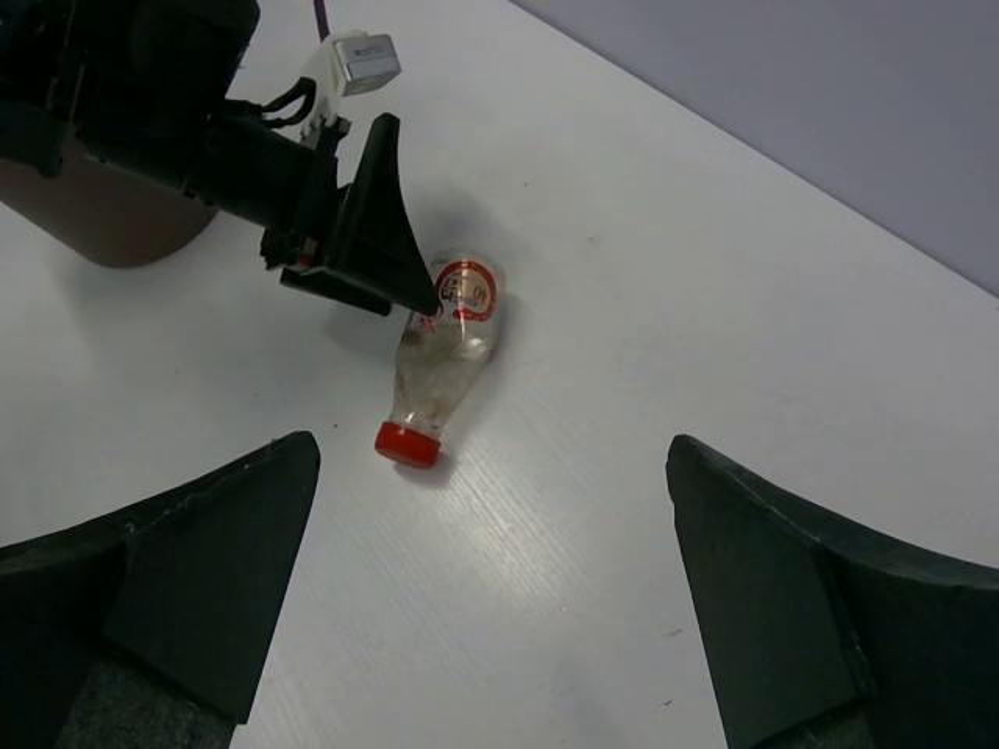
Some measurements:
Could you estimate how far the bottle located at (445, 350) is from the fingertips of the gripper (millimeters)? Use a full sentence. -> The bottle located at (445, 350) lies roughly 260 mm from the fingertips.
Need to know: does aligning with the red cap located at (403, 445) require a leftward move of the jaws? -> yep
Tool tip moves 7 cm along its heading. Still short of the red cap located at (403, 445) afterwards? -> yep
